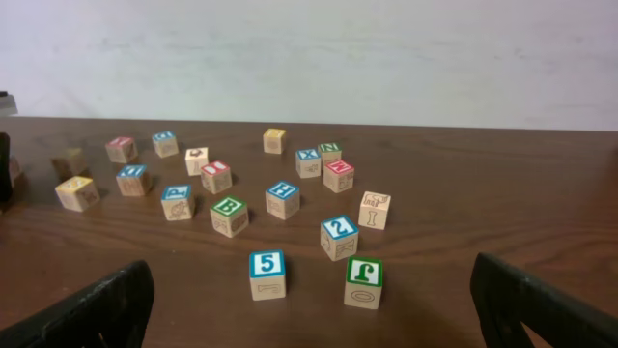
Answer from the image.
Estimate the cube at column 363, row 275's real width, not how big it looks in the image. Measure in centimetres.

3.0 centimetres.

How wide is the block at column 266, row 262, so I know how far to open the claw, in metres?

0.029 metres.

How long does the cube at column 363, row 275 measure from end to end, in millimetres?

42 millimetres.

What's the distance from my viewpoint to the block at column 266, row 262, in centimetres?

27.7 centimetres.

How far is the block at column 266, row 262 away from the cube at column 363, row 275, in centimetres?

8.4 centimetres.

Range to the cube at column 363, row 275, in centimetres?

26.5 centimetres.

